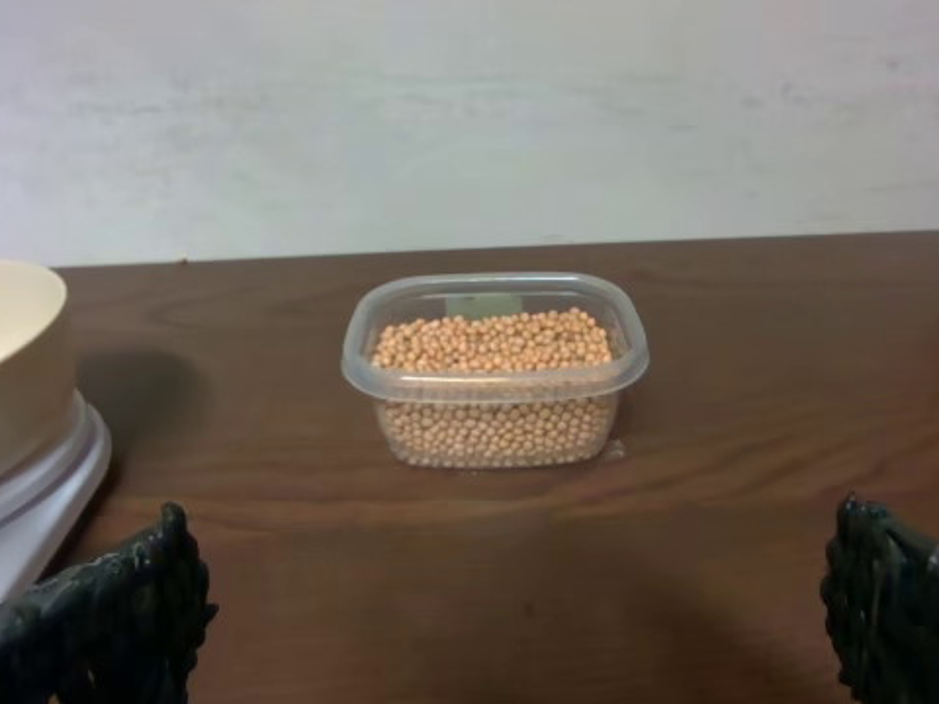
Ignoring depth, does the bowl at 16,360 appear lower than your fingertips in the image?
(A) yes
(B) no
(B)
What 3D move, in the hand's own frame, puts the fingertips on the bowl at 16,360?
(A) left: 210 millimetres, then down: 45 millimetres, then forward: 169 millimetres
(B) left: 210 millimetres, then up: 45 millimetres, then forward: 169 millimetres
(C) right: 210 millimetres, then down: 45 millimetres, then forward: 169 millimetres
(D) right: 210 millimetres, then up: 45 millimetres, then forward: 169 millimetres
(A)
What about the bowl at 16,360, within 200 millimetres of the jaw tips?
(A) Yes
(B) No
(B)
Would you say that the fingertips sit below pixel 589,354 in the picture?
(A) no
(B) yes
(B)
